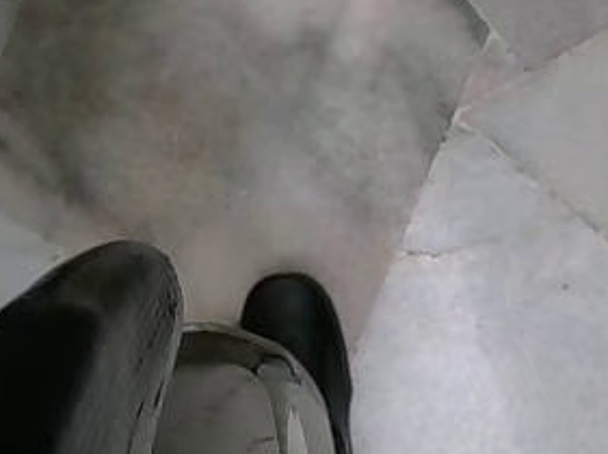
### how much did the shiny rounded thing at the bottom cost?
can't tell from the photo

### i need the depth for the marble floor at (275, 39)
The depth of the marble floor at (275, 39) is 60.8 centimetres.

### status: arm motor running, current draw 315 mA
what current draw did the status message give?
the current draw was 315 mA.

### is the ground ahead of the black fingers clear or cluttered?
it's clear

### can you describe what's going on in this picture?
the camera is looking down at a stone floor made of pale slabs with a mottled grey and brownish one in the middle. two black gripper fingers poke in from the bottom, with a shiny, rounded, reflective surface between them.

